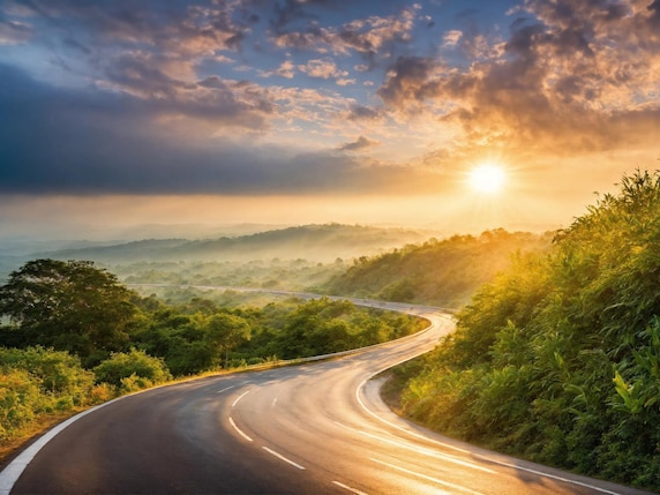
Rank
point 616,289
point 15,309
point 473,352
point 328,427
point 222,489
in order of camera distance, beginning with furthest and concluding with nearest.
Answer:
point 15,309
point 473,352
point 328,427
point 616,289
point 222,489

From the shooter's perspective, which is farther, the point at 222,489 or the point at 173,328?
the point at 173,328

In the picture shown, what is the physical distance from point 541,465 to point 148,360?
973 inches

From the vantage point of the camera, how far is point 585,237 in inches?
789

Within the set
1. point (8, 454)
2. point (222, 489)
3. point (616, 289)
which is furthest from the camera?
point (616, 289)

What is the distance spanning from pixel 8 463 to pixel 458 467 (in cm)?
975

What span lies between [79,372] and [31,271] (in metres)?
27.9

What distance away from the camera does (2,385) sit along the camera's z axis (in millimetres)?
16402

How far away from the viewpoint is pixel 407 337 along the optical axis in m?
53.2

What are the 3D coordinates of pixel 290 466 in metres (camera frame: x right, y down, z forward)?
(-0.86, 4.74, 11.00)

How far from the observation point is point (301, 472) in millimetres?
10556

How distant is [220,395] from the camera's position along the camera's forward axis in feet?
79.5

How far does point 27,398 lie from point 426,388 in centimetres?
1508

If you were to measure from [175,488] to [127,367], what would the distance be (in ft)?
73.6

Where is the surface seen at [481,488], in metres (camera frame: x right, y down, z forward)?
(2.91, 4.64, 9.82)

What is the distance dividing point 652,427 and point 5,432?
15.4 m

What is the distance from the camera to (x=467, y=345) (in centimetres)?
2282

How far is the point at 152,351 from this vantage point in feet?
152

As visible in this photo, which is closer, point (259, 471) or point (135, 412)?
point (259, 471)

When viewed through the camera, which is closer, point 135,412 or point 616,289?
point 616,289

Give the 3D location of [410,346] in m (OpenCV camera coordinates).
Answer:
(7.34, 9.11, 46.75)

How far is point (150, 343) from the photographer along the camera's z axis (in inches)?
1835

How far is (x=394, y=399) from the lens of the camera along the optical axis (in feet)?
88.3
